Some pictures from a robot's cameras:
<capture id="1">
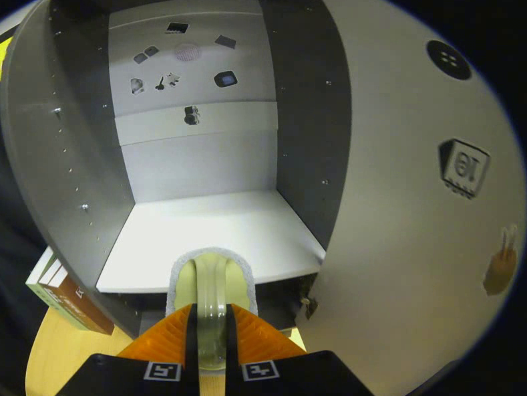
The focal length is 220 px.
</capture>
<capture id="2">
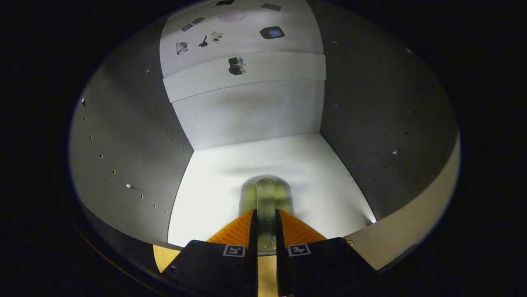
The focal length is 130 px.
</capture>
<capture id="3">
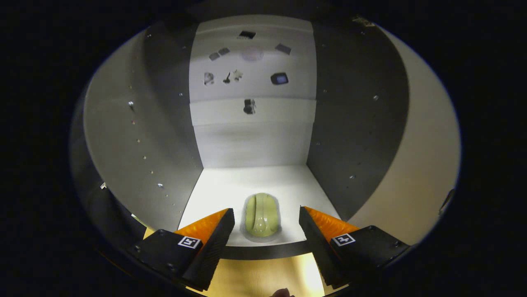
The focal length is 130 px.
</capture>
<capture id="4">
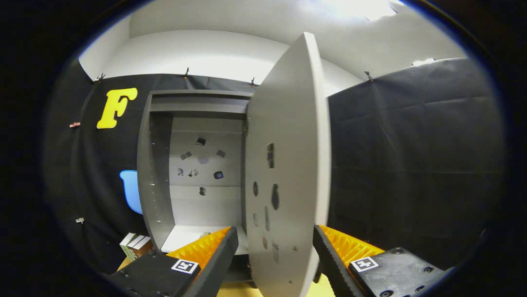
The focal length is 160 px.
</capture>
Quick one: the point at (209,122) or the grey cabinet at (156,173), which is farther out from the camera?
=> the point at (209,122)
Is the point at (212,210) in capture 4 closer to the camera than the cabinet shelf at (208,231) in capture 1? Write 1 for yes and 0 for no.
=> 0
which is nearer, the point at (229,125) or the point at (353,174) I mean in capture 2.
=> the point at (353,174)
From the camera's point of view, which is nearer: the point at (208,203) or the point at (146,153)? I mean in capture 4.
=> the point at (146,153)
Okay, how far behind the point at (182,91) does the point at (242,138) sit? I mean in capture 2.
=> 11.0 cm
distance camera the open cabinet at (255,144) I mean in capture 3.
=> 37.7 cm
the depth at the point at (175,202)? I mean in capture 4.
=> 64.1 cm
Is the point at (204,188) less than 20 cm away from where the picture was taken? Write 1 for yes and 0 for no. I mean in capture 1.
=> 0
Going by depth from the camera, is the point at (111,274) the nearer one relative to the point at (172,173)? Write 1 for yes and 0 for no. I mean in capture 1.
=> 1
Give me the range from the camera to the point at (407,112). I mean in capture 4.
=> 56.4 cm
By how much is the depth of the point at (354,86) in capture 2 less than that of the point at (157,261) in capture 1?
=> 13.1 cm
